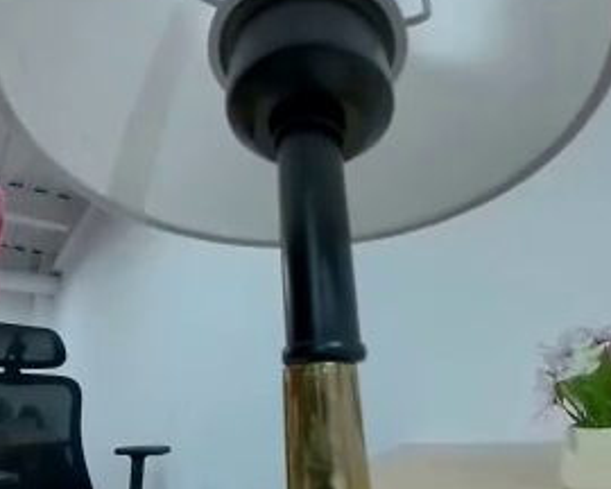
- What's the camera depth reading for the spot at (x=512, y=266)? Use inches.
- 27.1 inches
- What's the camera depth reading for the spot at (x=102, y=404)? Use inches.
- 74.1 inches
- What's the camera depth reading for the spot at (x=193, y=324)? Use inches.
- 54.9 inches
- What's the camera depth reading for the spot at (x=505, y=304)? Use inches.
- 26.3 inches
- What's the camera depth reading for the spot at (x=600, y=483)? Use inches.
- 8.1 inches
- What's the camera depth reading for the spot at (x=130, y=342)? Use inches.
- 70.0 inches
